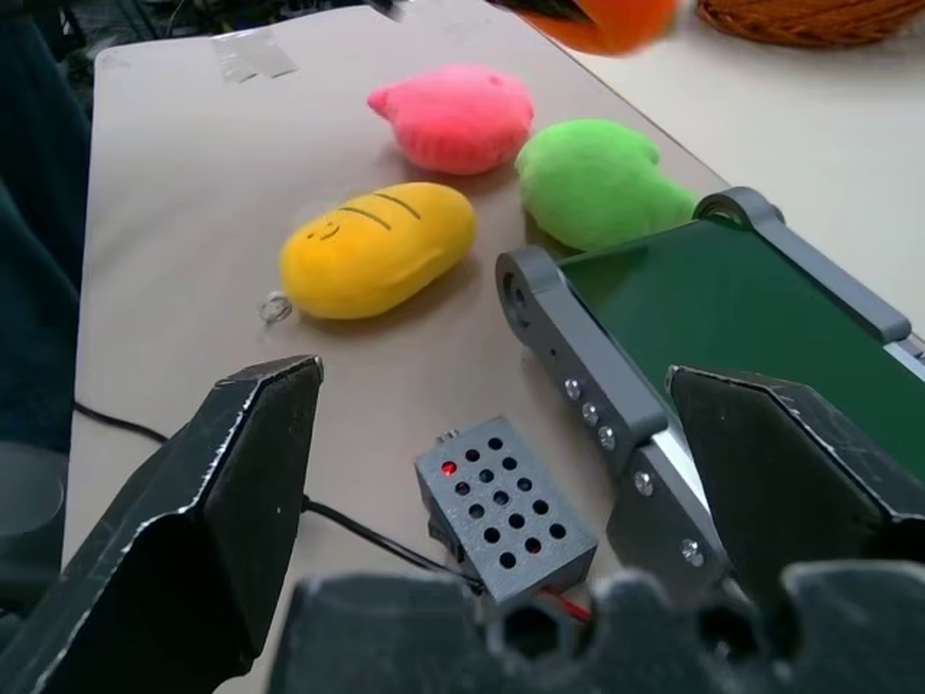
Down or up in the picture: which way must the small perforated grey plastic box @ x=508, y=509 go to end up at the yellow plush?
up
Is the 100 mm opening of the gripper wide enough for the yellow plush? (Y/N)
Y
Robot gripper fingers open to 23 mm: is the small perforated grey plastic box @ x=508, y=509 narrow enough to fit between them? (Y/N)
N
